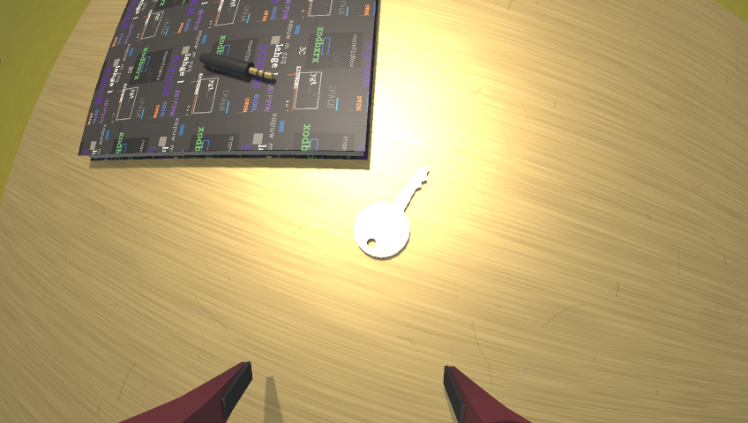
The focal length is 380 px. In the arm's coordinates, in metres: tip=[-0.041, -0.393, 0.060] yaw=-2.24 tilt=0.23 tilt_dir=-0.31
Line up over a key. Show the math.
Key: at (387, 221)
Spot straight below the gripper: (352, 364)
Error right in the image ≈ 0.015 m
Error up in the image ≈ 0.064 m
Image right, in the arm's axes = (cos(yaw), sin(yaw)) = (cos(-2.24), sin(-2.24)) = (-0.620, -0.784)
Image up, in the arm's axes = (-sin(yaw), cos(yaw)) = (0.784, -0.620)
Move = error right × image right + error up × image up = 0.015 × (-0.620, -0.784) + 0.064 × (0.784, -0.620) = (0.041, -0.051) m
New position = tip + move = (-0.041, -0.393) + (0.041, -0.051) = (0.000, -0.444) m
Distance to move = √(0.041² + (-0.051)²) = 0.065 m
Lined up before moving (within 0.02 m)? 0.065 ≥ 0.02, so no
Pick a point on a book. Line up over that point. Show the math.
Book: at (229, 108)
Spot straight below the gripper: (352, 364)
Error right in the image ≈ -0.062 m
Error up in the image ≈ 0.120 m
Image right, in the arm's axes = (cos(yaw), sin(yaw)) = (cos(-2.24), sin(-2.24)) = (-0.620, -0.784)
Image up, in the arm's axes = (-sin(yaw), cos(yaw)) = (0.784, -0.620)
Move = error right × image right + error up × image up = -0.062 × (-0.620, -0.784) + 0.120 × (0.784, -0.620) = (0.133, -0.026) m
New position = tip + move = (-0.041, -0.393) + (0.133, -0.026) = (0.092, -0.419) m
Distance to move = √(0.133² + (-0.026)²) = 0.136 m
Lined up before moving (within 0.02 m)? 0.136 ≥ 0.02, so no
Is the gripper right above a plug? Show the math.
Plug: at (233, 65)
Spot straight below the gripper: (352, 364)
Error right in the image ≈ -0.060 m
Error up in the image ≈ 0.141 m
Image right, in the arm's axes = (cos(yaw), sin(yaw)) = (cos(-2.24), sin(-2.24)) = (-0.620, -0.784)
Image up, in the arm's axes = (-sin(yaw), cos(yaw)) = (0.784, -0.620)
Move = error right × image right + error up × image up = -0.060 × (-0.620, -0.784) + 0.141 × (0.784, -0.620) = (0.148, -0.040) m
New position = tip + move = (-0.041, -0.393) + (0.148, -0.040) = (0.107, -0.433) m
Distance to move = √(0.148² + (-0.040)²) = 0.153 m
Lined up (within 0.02 m)? 0.153 ≥ 0.02, so no
